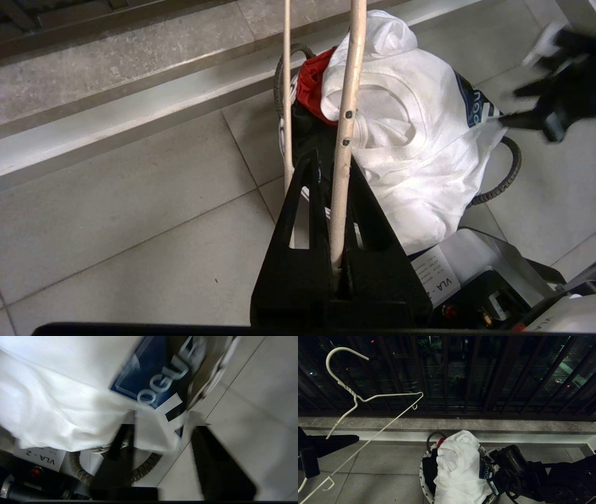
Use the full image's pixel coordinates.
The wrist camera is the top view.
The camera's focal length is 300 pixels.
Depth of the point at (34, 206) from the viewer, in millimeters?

716

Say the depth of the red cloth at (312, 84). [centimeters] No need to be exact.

53

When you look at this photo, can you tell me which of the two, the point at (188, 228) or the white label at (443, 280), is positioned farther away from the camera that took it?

point at (188, 228)

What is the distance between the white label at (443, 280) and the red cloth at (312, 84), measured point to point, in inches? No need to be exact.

18

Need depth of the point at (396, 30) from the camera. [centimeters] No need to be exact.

50

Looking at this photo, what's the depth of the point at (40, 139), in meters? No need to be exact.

0.62

